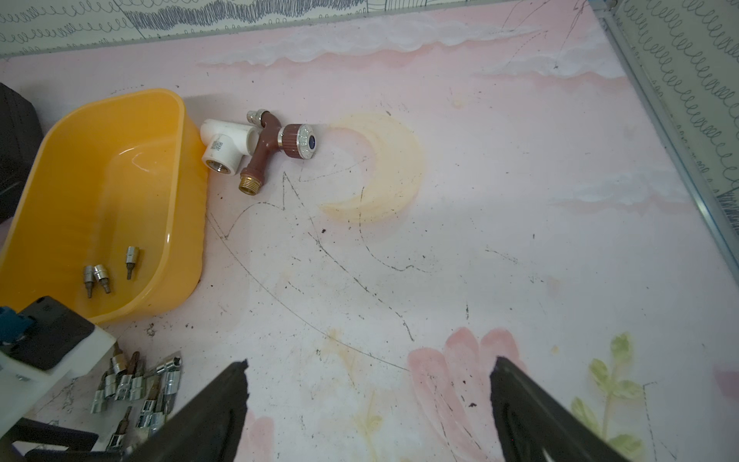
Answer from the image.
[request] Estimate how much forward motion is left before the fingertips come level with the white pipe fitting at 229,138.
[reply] 255 millimeters in the pointing direction.
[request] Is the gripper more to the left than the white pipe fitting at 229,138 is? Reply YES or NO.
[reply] NO
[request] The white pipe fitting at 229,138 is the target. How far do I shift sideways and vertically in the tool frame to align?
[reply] Go 165 millimeters to the left and 36 millimeters up.
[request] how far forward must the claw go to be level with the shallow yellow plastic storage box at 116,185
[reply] About 257 millimeters.
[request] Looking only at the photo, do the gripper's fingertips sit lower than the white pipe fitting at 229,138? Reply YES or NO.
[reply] YES.
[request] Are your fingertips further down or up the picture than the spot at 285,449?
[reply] In the picture, the fingertips appear further up.
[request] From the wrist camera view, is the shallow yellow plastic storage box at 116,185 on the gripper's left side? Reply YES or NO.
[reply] YES
